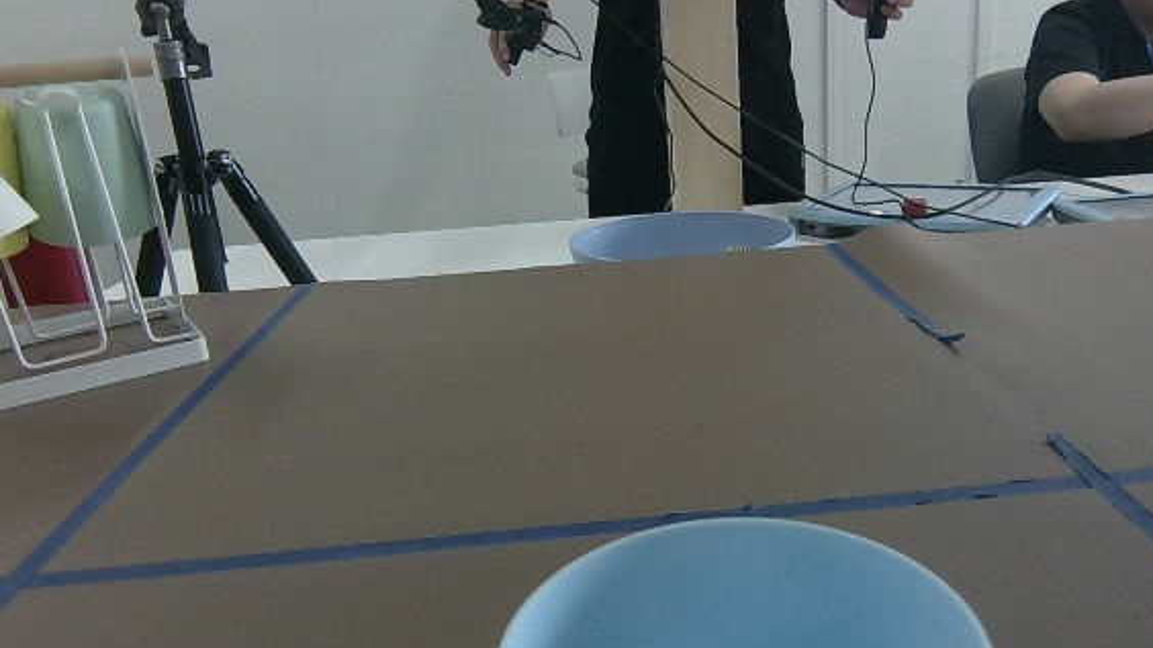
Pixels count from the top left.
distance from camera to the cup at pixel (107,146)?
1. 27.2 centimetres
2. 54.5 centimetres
2. 54.5 centimetres
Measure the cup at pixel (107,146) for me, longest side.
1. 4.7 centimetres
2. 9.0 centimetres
2. 9.0 centimetres
